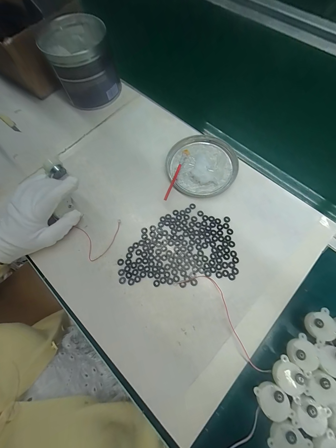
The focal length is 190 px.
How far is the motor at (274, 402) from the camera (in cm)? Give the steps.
Endpoints: (261, 382), (284, 420)
True span: about 5.2 cm
Span in the image = sqrt((284 - 261)^2 + (420 - 382)^2) = 44 px
Depth = focal length * true span / span in the image = 190 * 5.2 / 44 = 22.5 cm
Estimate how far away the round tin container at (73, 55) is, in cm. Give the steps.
Endpoints: (59, 16), (111, 101)
True span: about 21.7 cm
Span in the image = sqrt((111 - 59)^2 + (101 - 16)^2) = 100 px
Depth = focal length * true span / span in the image = 190 * 21.7 / 100 = 41.2 cm
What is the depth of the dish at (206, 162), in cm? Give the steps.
Endpoints: (165, 166), (238, 166)
True span: about 13.9 cm
Span in the image = 238 - 165 = 73 px
Depth = focal length * true span / span in the image = 190 * 13.9 / 73 = 36.2 cm
